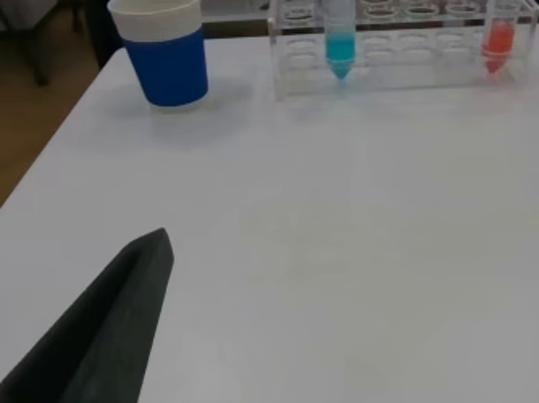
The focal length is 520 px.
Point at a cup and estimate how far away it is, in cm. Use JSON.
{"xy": [155, 13], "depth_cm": 41.3}
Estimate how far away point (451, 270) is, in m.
0.323
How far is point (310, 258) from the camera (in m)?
0.334
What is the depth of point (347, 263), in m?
0.329
